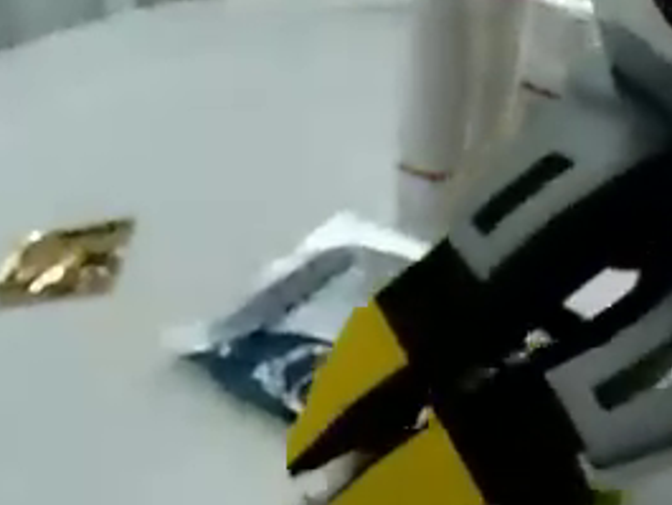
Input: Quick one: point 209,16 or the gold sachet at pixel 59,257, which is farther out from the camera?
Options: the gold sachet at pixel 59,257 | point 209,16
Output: point 209,16
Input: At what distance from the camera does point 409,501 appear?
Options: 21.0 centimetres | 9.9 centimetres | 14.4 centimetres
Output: 9.9 centimetres
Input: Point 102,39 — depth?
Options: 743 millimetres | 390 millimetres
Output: 743 millimetres
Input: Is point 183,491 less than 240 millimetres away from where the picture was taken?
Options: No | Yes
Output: Yes
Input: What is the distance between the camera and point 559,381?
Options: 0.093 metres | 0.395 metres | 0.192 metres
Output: 0.093 metres
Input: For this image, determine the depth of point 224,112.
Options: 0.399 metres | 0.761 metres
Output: 0.399 metres
